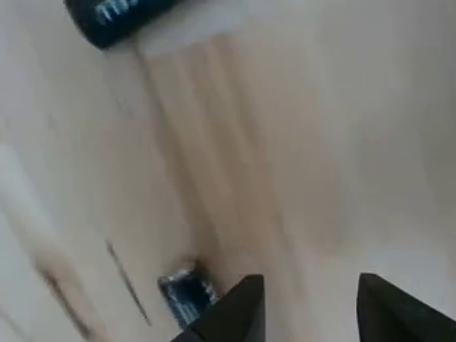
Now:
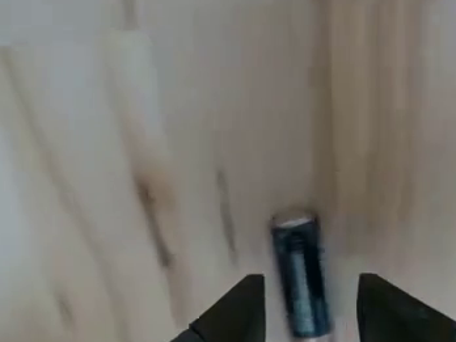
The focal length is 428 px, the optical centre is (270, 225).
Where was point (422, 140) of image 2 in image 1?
[275, 176]
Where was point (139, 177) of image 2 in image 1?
[41, 265]
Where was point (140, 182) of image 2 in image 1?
[43, 269]
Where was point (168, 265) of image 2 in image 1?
[88, 337]
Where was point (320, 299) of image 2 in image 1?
hidden
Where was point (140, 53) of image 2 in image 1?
[9, 159]
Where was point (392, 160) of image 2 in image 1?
[255, 199]
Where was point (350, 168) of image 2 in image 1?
[220, 214]
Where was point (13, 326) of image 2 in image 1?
out of view
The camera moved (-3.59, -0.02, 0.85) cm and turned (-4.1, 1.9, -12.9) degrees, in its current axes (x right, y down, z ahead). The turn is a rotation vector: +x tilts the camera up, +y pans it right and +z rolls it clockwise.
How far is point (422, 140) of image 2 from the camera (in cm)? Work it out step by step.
In image 1: (275, 176)
Lens distortion: small
With the camera's turn undone = (275, 176) rotated by (4.1, -1.9, 12.9) degrees = (275, 146)
Shift in x = 275 - 422 = -147 px
Pixels from centre = 275 - 270 = 5 px
Depth = (focal length × move right - pixels from centre × move ahead) / shift = (428 × (-3.59) - 5 × 0.85) / (-147) = (-1536.52 - 4.25) / (-147) = -1540.77 / (-147) = 10.5 cm
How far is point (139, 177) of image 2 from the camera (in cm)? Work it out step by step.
In image 1: (41, 265)
Lens distortion: small
With the camera's turn undone = (41, 265) rotated by (4.1, -1.9, 12.9) degrees = (23, 180)
Shift in x = 23 - 139 = -116 px
Pixels from centre = 23 - 270 = -247 px
Depth = (focal length × move right - pixels from centre × move ahead) / shift = (428 × (-3.59) - (-247) × 0.85) / (-116) = (-1536.52 - (-209.95)) / (-116) = -1326.57 / (-116) = 11.4 cm
